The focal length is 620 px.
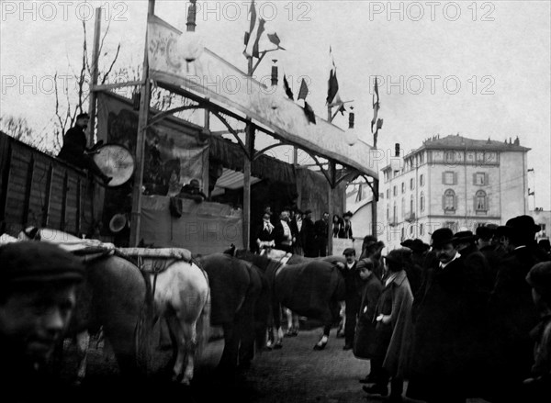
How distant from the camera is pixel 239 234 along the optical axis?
44.3 ft

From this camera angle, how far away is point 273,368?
9211 millimetres

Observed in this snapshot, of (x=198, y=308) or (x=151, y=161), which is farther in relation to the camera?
(x=151, y=161)

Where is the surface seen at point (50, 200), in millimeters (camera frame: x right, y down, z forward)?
(-2788, -11, 7695)

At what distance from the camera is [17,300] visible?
6.47 ft

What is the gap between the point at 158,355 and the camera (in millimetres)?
8562

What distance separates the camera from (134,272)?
6.58m

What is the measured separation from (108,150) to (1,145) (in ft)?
10.6

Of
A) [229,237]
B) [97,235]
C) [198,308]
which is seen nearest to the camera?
[198,308]

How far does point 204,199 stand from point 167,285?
20.5 feet

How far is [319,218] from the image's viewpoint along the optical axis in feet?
77.3

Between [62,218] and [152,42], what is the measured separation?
3.04m

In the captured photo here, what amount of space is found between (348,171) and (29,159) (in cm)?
1432

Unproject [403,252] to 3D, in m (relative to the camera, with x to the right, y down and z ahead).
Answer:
(1.65, 0.66, 7.98)

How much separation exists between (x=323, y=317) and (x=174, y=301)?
5073mm

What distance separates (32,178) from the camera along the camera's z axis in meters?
7.09

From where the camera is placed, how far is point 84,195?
29.6 feet

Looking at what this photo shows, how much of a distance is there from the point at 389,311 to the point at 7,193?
14.9 feet

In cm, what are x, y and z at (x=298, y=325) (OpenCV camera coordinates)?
(54, 288, 1442)

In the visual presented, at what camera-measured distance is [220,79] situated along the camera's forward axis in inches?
441

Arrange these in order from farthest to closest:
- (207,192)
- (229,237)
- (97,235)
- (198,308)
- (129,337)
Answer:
(207,192), (229,237), (97,235), (198,308), (129,337)

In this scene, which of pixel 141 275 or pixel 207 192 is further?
pixel 207 192

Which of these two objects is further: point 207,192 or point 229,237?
point 207,192
